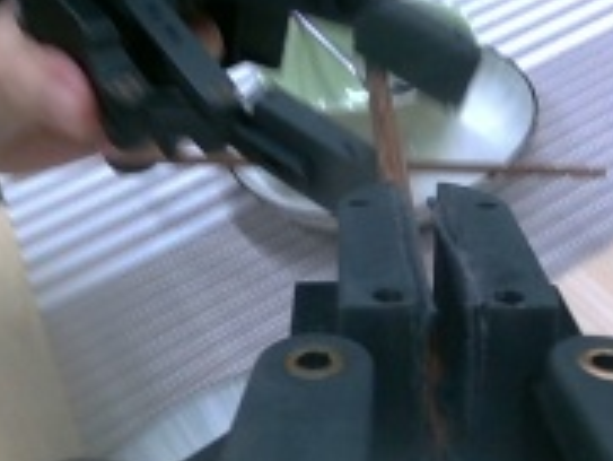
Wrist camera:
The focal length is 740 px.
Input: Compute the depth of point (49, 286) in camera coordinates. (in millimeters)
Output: It's about 421 millimeters away.
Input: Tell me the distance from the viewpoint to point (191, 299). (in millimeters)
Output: The depth is 390 millimeters.
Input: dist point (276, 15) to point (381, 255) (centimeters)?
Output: Estimated: 17.4 centimeters.
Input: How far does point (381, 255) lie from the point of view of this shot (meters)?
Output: It's roughly 0.088 meters from the lens.
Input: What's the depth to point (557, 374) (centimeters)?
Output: Its depth is about 6.6 centimeters.
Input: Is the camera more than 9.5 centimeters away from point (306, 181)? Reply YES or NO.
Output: YES
